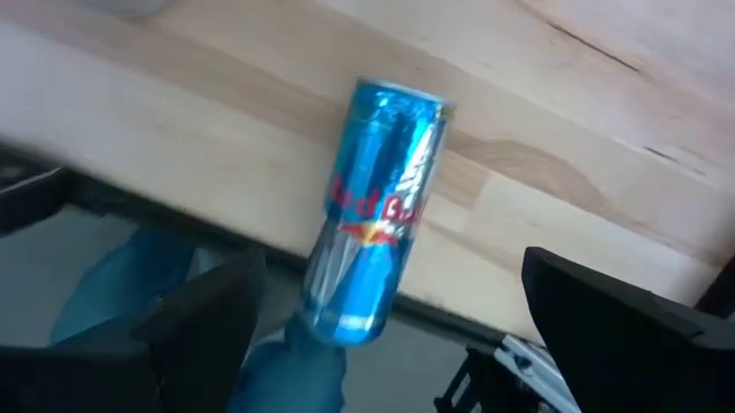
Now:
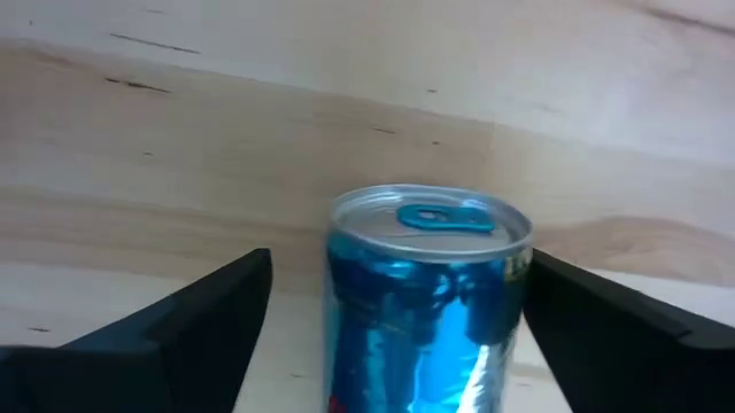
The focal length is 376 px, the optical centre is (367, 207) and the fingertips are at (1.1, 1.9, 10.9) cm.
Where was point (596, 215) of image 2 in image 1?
[503, 136]
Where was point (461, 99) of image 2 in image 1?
[440, 46]
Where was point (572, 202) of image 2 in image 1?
[489, 124]
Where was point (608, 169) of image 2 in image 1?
[513, 109]
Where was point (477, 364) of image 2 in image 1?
[417, 151]
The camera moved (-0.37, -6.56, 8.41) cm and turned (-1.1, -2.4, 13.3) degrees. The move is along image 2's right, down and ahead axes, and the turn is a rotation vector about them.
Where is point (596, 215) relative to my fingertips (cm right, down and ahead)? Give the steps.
Match in image 1: (503, 136)
Lens distortion: small
Corrected for the turn = (503, 136) rotated by (1.1, 2.4, -13.3) degrees = (500, 96)
Shift in y = 96 - 215 = -119 px
Pixels from centre = 96 - 207 = -111 px
Depth = (focal length · move down - pixels from centre · move ahead) / shift = (376 · (-6.56) - (-111) · 8.41) / (-119) = (-2466.56 - (-933.51)) / (-119) = -1533.05 / (-119) = 12.9 cm
Right of the camera = (x - centre x) · depth / focal length = (596 - 367) · 12.9 / 376 = 7.9 cm
Down from the camera = (y - centre y) · depth / focal length = (215 - 207) · 12.9 / 376 = 0.3 cm
Offset = (right, down, depth) - fingertips = (7.9, 0.3, 12.9) - (1.1, 1.9, 10.9) = (6.8, -1.6, 2.0) cm
Is that point where the fingertips would close? no
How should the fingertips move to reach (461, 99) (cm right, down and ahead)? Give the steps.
Match in image 1: (440, 46)
Lens distortion: small
Corrected for the turn = (440, 46) rotated by (1.1, 2.4, -13.3) degrees = (416, 22)
Shift in y = 22 - 99 = -77 px
Pixels from centre = 22 - 207 = -185 px
Depth = (focal length · move down - pixels from centre · move ahead) / shift = (376 · (-6.56) - (-185) · 8.41) / (-77) = (-2466.56 - (-1555.85)) / (-77) = -910.71 / (-77) = 11.8 cm
Right of the camera = (x - centre x) · depth / focal length = (461 - 367) · 11.8 / 376 = 3.0 cm
Down from the camera = (y - centre y) · depth / focal length = (99 - 207) · 11.8 / 376 = -3.4 cm
Offset = (right, down, depth) - fingertips = (3.0, -3.4, 11.8) - (1.1, 1.9, 10.9) = (1.9, -5.3, 0.9) cm
Is that point where the fingertips would close? no
